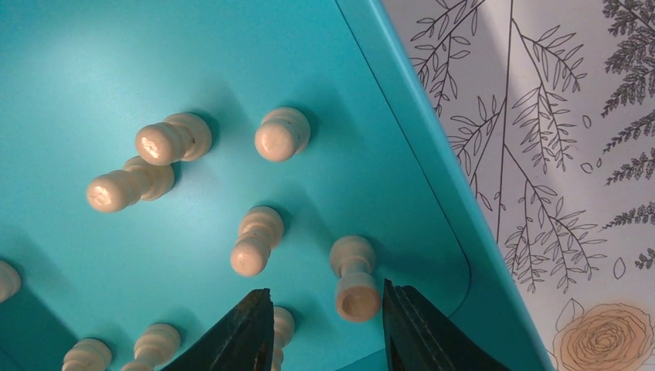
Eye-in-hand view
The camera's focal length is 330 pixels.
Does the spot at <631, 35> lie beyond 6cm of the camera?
yes
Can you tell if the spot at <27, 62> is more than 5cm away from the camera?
yes
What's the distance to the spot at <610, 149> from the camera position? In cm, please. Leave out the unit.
11.6
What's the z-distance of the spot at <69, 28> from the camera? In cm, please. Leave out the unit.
10.3
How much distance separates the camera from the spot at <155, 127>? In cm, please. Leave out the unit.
8.8
